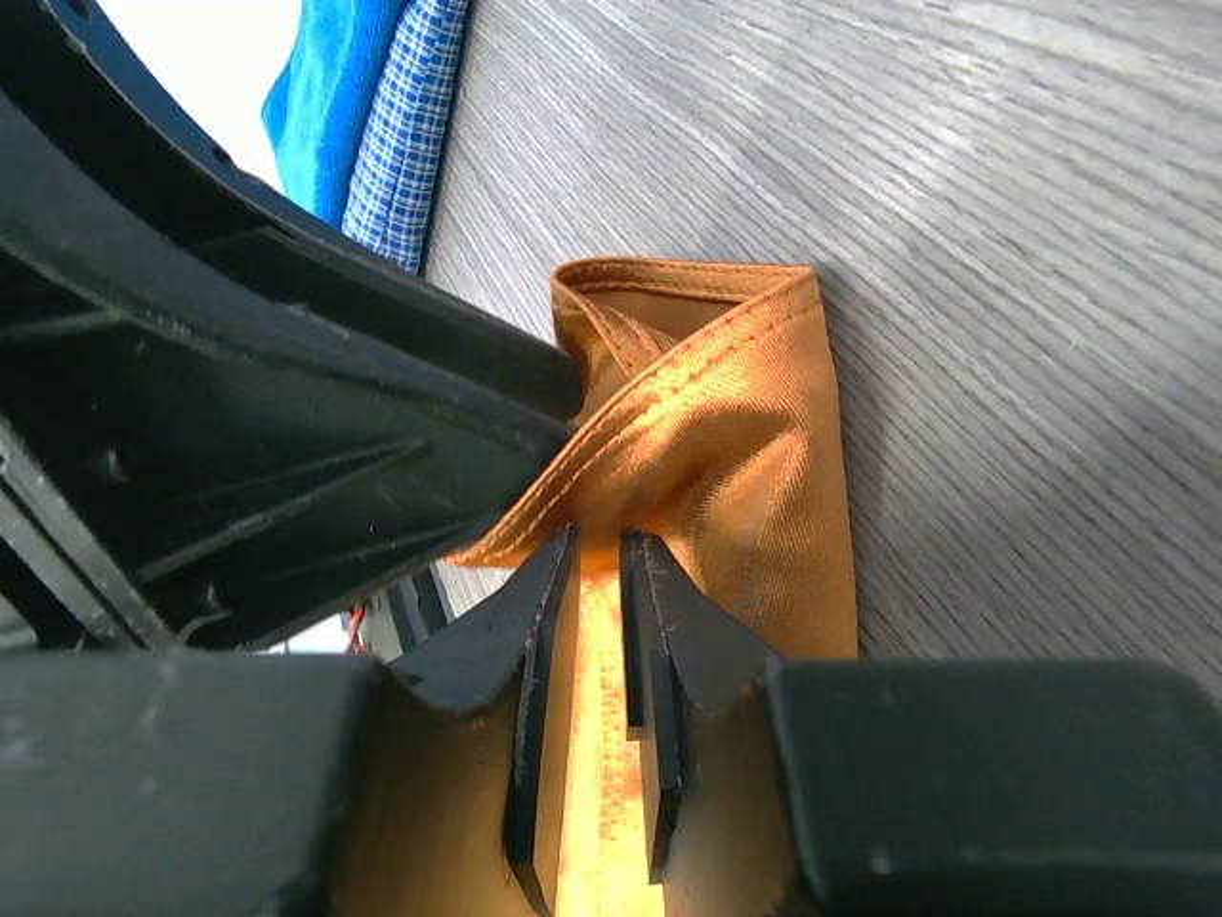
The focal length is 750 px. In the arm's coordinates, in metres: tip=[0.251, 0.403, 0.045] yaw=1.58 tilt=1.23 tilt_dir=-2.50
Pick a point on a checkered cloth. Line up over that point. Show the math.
Checkered cloth: pixel (388, 209)
Spot straight below the gripper: (599, 547)
Error right in the picture ≈ -0.179 m
Error up in the picture ≈ 0.117 m
Picture right, in the arm's axes = (cos(yaw), sin(yaw)) = (cos(1.58), sin(1.58)) = (-0.009, 1.000)
Picture up, in the arm's axes = (-sin(yaw), cos(yaw)) = (-1.000, -0.009)
Move = error right × picture right + error up × picture up = -0.179 × (-0.009, 1.000) + 0.117 × (-1.000, -0.009) = (-0.115, -0.180) m
New position = tip + move = (0.251, 0.403) + (-0.115, -0.180) = (0.136, 0.223) m
Length of the move = √((-0.115)² + (-0.180)²) = 0.214 m
Already lined up (within 0.02 m)? 0.214 ≥ 0.02, so no
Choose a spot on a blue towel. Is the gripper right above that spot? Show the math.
Blue towel: pixel (316, 109)
Spot straight below the gripper: (599, 547)
Error right in the picture ≈ -0.213 m
Error up in the picture ≈ 0.166 m
Picture right, in the arm's axes = (cos(yaw), sin(yaw)) = (cos(1.58), sin(1.58)) = (-0.009, 1.000)
Picture up, in the arm's axes = (-sin(yaw), cos(yaw)) = (-1.000, -0.009)
Move = error right × picture right + error up × picture up = -0.213 × (-0.009, 1.000) + 0.166 × (-1.000, -0.009) = (-0.164, -0.214) m
New position = tip + move = (0.251, 0.403) + (-0.164, -0.214) = (0.087, 0.189) m
Length of the move = √((-0.164)² + (-0.214)²) = 0.270 m
Lined up (within 0.02 m)? 0.270 ≥ 0.02, so no
